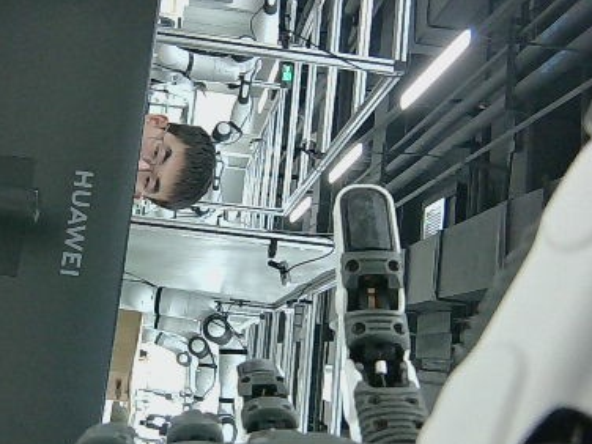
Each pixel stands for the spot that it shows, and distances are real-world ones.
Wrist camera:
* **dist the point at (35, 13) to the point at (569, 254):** 73.6 cm
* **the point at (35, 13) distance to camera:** 76.3 cm
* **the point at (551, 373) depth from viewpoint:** 10.8 cm
